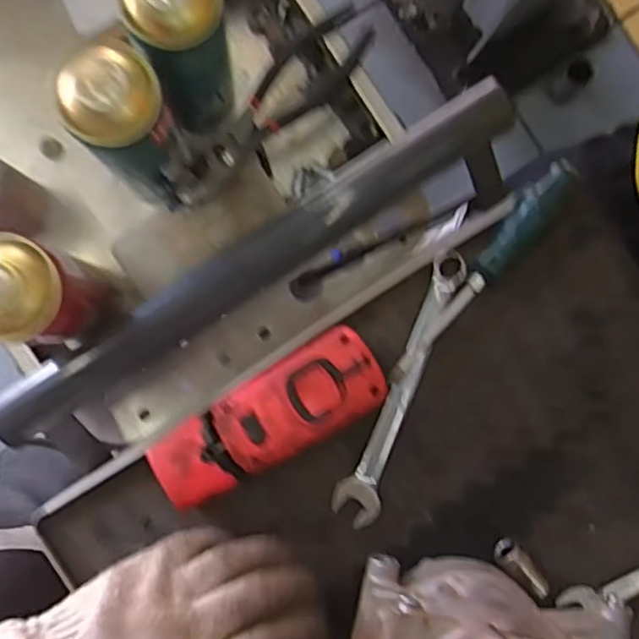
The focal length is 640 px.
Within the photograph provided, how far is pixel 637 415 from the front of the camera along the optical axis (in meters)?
0.463

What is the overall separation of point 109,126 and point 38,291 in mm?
106

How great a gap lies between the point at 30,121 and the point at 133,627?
41.0 cm

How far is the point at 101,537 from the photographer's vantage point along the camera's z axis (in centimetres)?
44.2

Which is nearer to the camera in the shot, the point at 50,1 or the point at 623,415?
the point at 623,415

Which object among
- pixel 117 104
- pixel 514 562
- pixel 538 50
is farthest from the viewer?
pixel 538 50

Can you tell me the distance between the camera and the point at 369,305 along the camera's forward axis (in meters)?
0.466

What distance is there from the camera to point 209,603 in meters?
0.334

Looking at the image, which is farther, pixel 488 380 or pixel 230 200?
pixel 230 200

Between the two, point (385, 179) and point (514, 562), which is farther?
point (385, 179)

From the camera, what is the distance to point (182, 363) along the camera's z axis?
1.793 ft

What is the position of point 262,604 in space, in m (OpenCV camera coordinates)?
(-0.031, 0.153, 0.345)

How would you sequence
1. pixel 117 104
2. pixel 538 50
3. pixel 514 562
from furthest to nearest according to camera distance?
pixel 538 50, pixel 514 562, pixel 117 104

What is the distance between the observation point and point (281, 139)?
1.815 feet

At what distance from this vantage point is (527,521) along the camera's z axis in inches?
18.32

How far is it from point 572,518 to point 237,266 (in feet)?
1.021

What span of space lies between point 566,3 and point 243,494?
1236mm

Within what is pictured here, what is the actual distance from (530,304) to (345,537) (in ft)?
0.692

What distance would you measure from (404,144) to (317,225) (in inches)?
3.56

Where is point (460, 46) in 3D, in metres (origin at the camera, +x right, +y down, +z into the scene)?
(0.275, -0.532, 1.258)

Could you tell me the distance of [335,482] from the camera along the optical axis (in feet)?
1.501

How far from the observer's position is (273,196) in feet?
1.728

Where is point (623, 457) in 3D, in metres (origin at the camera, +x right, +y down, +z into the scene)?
(0.220, 0.100, 0.467)
